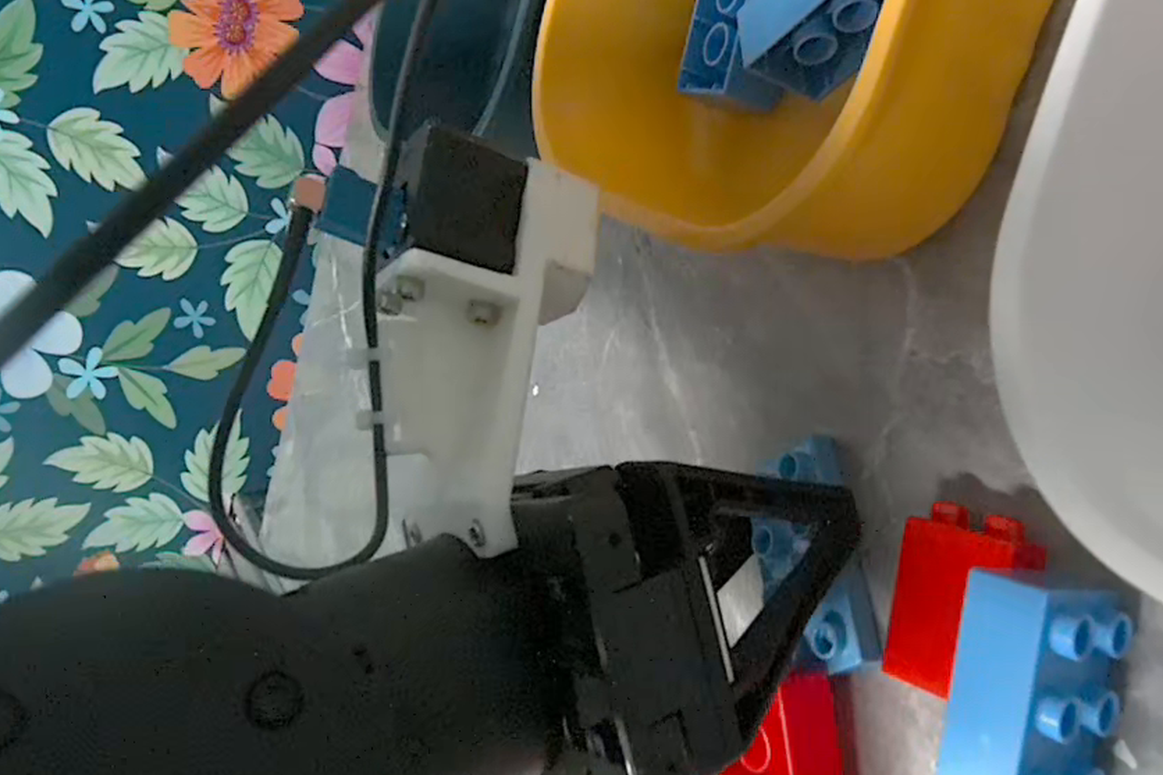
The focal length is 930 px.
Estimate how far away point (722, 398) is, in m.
0.325
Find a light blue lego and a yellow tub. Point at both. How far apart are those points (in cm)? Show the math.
Light blue lego: at (1037, 706), depth ≈ 19.3 cm
Yellow tub: at (842, 178), depth ≈ 21.1 cm
Offset in the image plane ≈ 11.2 cm
Depth offset = 21.1 − 19.3 = 1.8 cm
Distance = √(offset in the image plane² + depth offset²) = √(11.2² + 1.8²) = 11.3 cm
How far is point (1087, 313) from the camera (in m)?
0.170
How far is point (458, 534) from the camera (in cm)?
20.4
